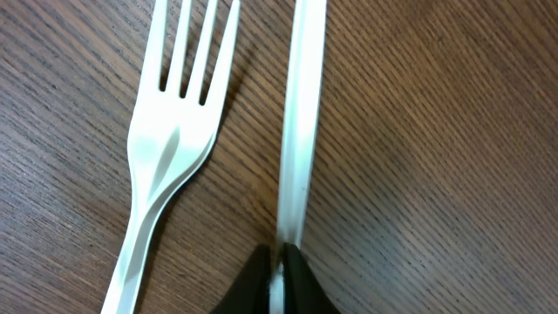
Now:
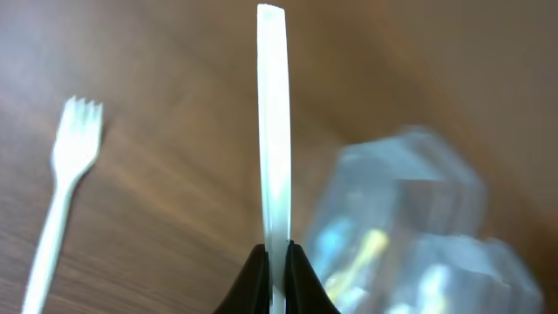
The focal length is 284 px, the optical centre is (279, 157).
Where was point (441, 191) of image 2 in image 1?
out of view
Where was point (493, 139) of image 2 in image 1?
out of view
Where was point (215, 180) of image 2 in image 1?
[456, 224]
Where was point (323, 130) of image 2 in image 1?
out of view
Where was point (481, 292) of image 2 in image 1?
out of view
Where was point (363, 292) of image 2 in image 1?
out of view
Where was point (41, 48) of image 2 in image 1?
out of view
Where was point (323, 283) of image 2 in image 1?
out of view
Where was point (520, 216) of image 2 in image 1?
out of view
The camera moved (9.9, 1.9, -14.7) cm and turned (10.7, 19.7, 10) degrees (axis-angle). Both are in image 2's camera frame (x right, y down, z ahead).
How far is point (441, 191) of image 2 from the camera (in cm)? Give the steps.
Match in image 1: out of view, so can't triangulate
Estimated depth ~ 43.0 cm
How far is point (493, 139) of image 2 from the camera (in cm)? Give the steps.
Match in image 1: out of view, so can't triangulate
Estimated depth ~ 49.0 cm
